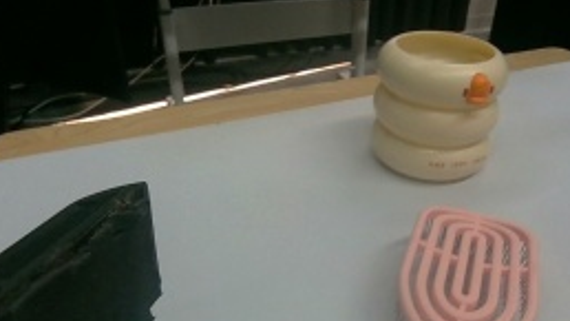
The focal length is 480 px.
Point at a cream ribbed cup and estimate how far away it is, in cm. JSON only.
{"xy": [440, 105], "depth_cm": 35.1}
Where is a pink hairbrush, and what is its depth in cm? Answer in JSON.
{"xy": [467, 304], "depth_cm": 24.6}
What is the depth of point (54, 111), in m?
1.753
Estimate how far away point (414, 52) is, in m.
0.402
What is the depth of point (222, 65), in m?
2.198
